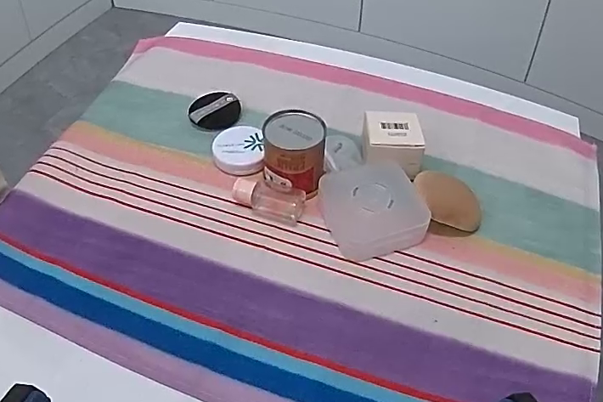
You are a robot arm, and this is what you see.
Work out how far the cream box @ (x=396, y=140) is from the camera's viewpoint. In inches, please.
Looks like 17.8 in.

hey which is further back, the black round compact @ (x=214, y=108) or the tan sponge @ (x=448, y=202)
Farther: the black round compact

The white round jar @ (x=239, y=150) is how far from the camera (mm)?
The camera is 490 mm from the white round jar @ (x=239, y=150).

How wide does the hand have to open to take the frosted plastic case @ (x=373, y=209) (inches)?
Probably around 3.4 in.

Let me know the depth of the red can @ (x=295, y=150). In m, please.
It's roughly 0.425 m from the lens.

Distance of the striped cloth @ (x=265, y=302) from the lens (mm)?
Around 406 mm.

